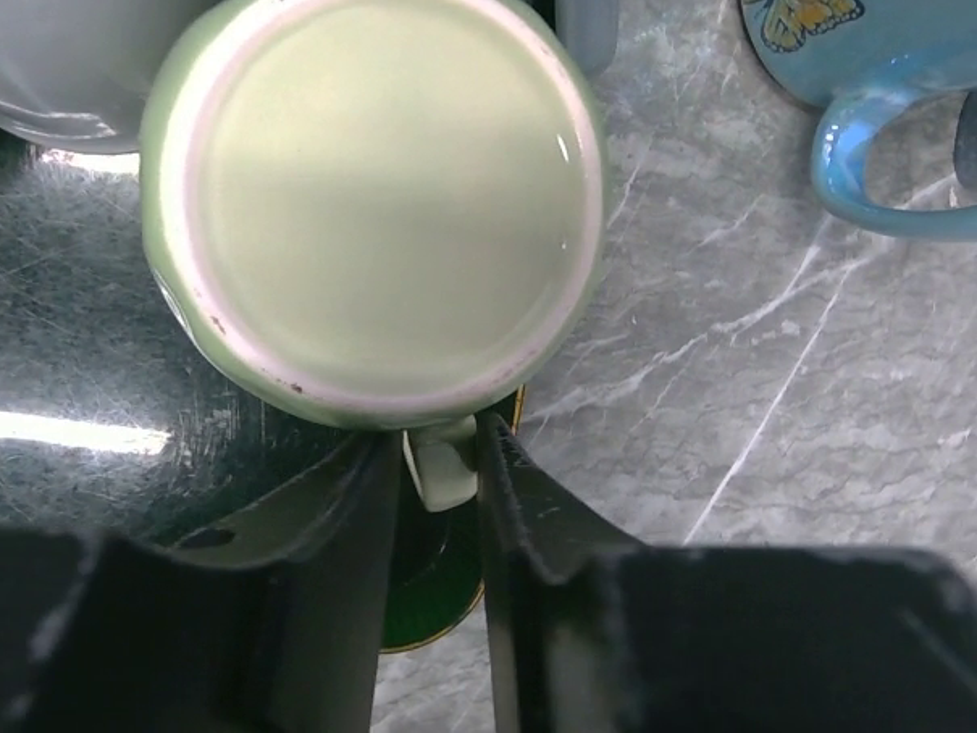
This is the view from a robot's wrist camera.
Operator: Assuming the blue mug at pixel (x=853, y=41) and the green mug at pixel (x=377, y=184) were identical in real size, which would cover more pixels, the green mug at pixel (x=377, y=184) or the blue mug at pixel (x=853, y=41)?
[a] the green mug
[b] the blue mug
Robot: a
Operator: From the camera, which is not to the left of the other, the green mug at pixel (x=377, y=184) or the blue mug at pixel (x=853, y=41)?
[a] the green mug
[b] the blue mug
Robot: b
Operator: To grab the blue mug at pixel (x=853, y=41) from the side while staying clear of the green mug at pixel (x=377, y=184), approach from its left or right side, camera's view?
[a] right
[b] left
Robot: a
